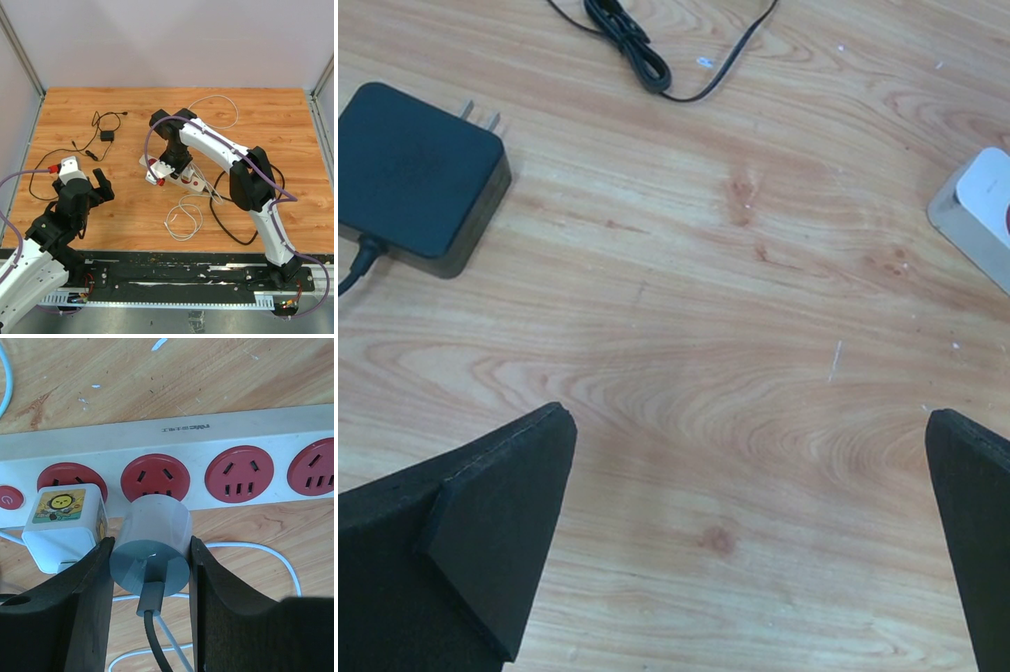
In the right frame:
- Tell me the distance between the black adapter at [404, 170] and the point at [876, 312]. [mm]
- 227 mm
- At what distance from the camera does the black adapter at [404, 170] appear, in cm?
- 26 cm
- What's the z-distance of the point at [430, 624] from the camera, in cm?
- 9 cm
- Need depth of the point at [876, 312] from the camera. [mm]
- 308 mm
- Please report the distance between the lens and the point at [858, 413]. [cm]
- 29 cm
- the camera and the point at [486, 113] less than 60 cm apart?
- yes
